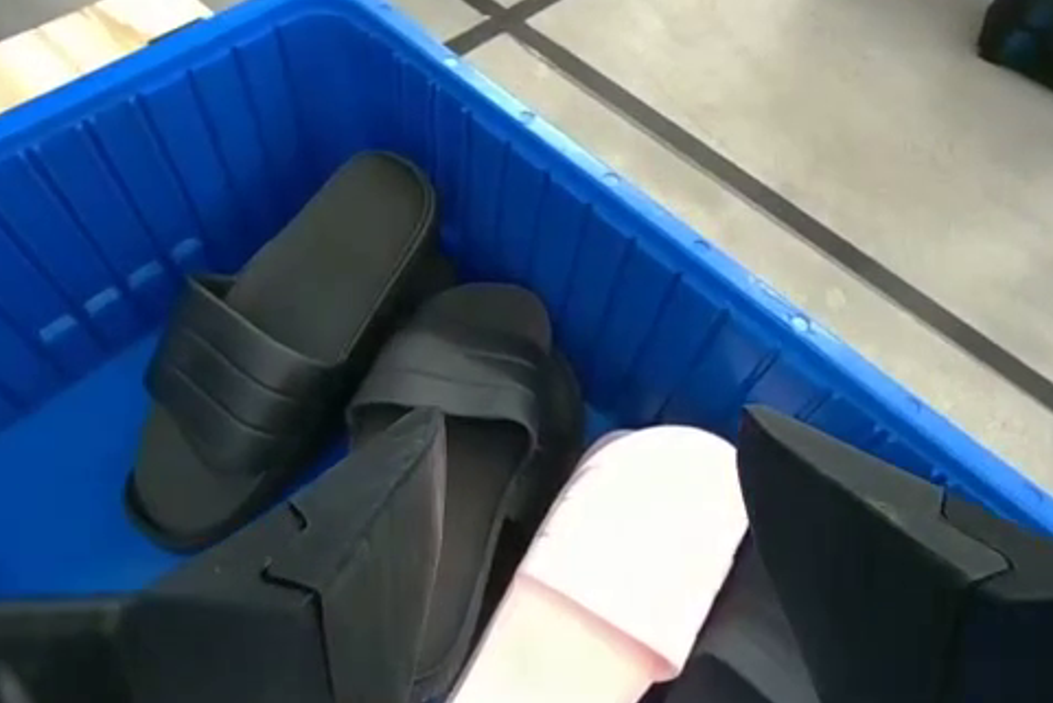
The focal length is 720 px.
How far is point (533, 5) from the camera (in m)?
2.192
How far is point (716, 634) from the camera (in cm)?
36.0
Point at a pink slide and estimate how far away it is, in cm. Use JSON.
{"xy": [609, 548], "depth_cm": 37.4}
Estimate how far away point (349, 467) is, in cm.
8.2
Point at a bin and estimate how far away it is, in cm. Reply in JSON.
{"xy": [568, 154], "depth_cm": 40.2}
